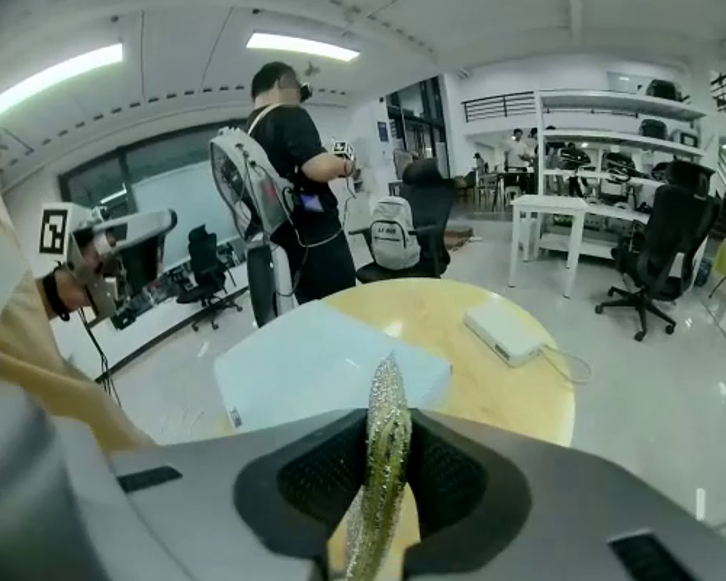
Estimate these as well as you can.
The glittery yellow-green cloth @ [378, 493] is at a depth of 0.08 m.
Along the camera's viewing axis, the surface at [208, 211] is 3.21 m out.
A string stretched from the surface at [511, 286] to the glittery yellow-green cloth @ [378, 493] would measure 2.32 m.
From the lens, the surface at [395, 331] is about 0.44 m away.
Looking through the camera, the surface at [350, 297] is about 0.62 m away.
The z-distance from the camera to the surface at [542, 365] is 0.27 m.
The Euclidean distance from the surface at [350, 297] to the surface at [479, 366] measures 0.40 m.
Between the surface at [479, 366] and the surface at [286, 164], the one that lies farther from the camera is the surface at [286, 164].
